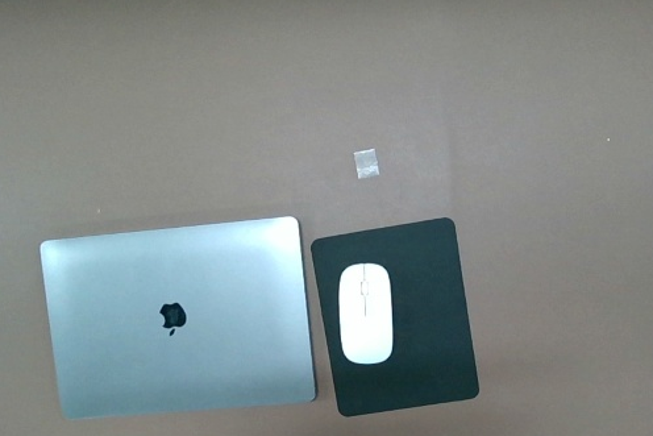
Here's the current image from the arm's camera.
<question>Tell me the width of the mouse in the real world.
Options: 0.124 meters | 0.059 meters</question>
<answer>0.059 meters</answer>
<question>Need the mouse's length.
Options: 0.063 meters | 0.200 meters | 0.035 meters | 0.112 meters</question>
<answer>0.112 meters</answer>
